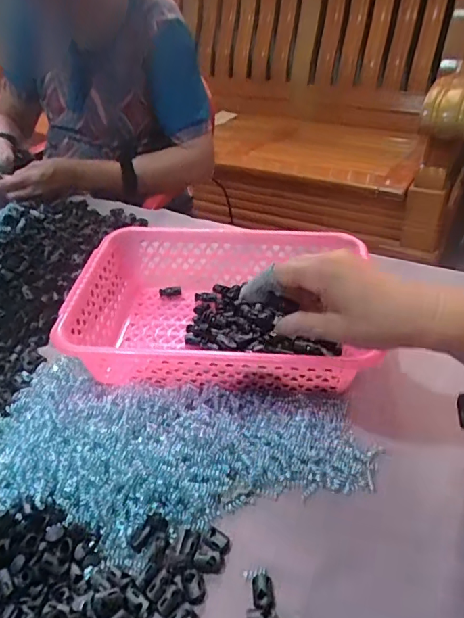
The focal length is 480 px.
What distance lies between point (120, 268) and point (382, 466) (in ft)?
1.199

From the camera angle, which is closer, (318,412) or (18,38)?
(318,412)

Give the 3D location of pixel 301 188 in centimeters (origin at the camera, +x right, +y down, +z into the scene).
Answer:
(21.1, -36.8, 145.9)

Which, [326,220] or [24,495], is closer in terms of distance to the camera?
[24,495]

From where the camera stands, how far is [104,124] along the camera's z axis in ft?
3.159

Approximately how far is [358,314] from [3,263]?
1.514 feet

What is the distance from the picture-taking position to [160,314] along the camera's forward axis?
58.2cm

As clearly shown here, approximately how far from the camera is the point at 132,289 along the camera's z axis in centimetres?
59.9

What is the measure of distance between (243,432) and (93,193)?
2.042ft

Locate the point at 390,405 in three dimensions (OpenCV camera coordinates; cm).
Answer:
(15.6, 9.5, 47.0)

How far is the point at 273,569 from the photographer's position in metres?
0.357

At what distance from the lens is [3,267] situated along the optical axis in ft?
1.963

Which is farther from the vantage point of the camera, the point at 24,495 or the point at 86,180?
the point at 86,180

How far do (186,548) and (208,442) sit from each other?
85 millimetres

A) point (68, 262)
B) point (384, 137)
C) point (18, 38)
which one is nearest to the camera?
point (68, 262)

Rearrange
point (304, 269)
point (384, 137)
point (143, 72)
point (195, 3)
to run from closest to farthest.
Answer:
point (304, 269) < point (143, 72) < point (384, 137) < point (195, 3)

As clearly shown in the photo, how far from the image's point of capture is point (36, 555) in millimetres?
350

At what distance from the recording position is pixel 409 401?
47.3cm

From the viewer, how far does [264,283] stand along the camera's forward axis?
397mm

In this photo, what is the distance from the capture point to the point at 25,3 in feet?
3.330

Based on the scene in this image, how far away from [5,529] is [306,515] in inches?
9.26

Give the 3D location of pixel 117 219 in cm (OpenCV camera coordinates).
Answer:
(-18.6, -14.5, 77.5)

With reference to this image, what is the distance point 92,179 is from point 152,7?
1.100ft
